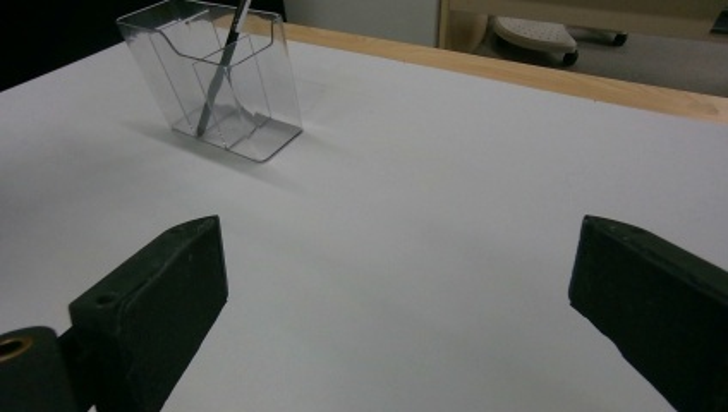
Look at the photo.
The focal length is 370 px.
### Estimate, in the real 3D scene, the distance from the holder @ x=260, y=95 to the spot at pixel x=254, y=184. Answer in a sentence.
In the real scene, the holder @ x=260, y=95 and the spot at pixel x=254, y=184 are separated by 69 mm, point to point.

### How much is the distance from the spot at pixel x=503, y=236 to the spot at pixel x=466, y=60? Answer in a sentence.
distance from the spot at pixel x=503, y=236 to the spot at pixel x=466, y=60 is roughly 305 mm

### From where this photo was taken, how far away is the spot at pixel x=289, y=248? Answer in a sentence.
Looking through the camera, the spot at pixel x=289, y=248 is about 247 mm away.

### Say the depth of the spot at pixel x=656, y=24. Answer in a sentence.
In camera coordinates, the spot at pixel x=656, y=24 has a depth of 1105 mm.

